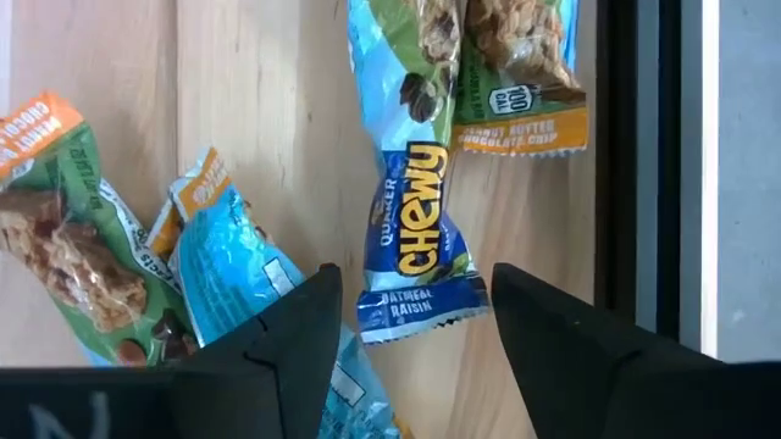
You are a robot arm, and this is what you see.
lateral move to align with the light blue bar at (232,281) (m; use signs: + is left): 0.049
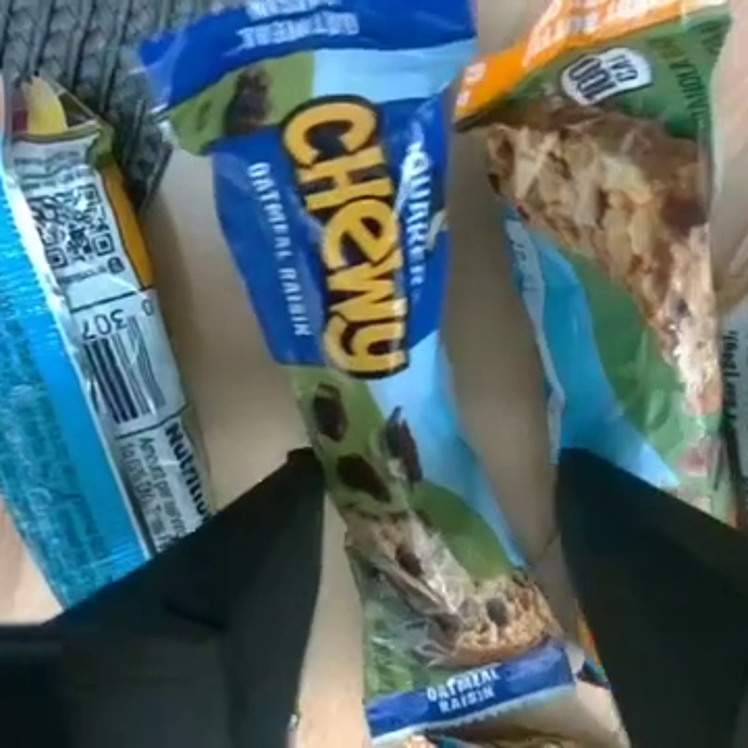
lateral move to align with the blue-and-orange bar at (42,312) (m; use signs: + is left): 0.058
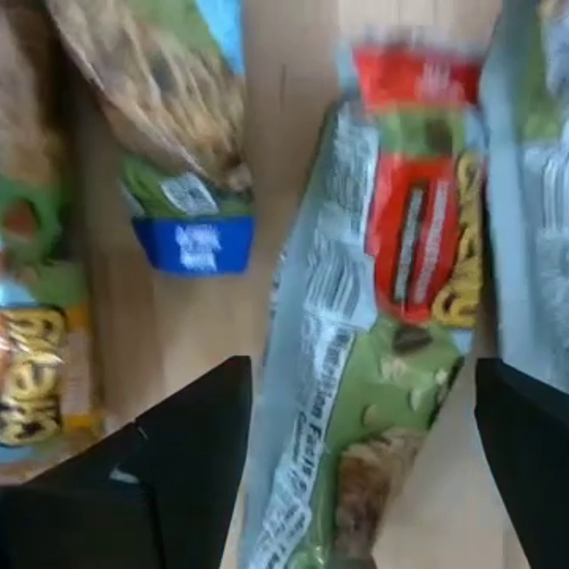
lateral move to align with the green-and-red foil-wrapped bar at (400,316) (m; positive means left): -0.005
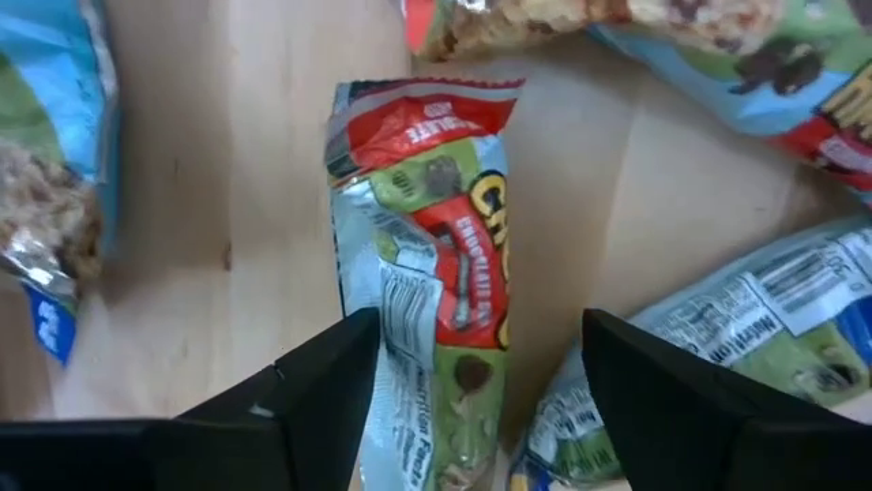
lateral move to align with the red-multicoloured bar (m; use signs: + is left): 0.012
